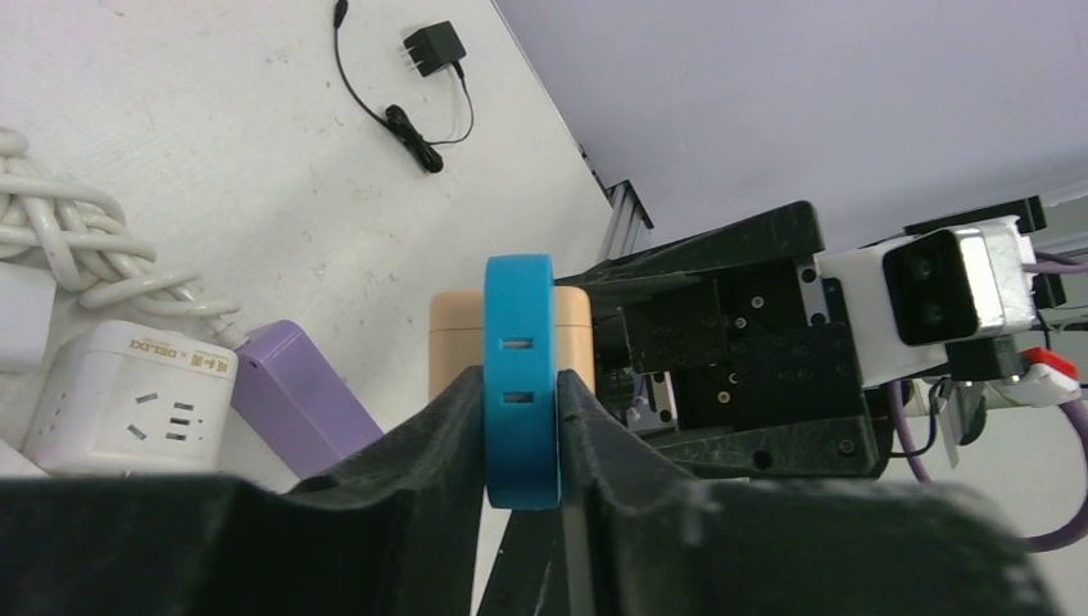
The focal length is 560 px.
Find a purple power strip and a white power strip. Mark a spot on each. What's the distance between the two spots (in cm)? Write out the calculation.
Purple power strip: pixel (297, 403), depth: about 27.9 cm
White power strip: pixel (134, 404), depth: about 21.7 cm
Difference across the image: about 3.9 cm
Depth difference = 27.9 - 21.7 = 6.2 cm
Total distance = sqrt(difference across the image^2 + depth difference^2) = sqrt(3.9^2 + 6.2^2) = 7.3 cm
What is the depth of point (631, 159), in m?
0.809
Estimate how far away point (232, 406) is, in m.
0.304
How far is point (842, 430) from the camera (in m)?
0.219
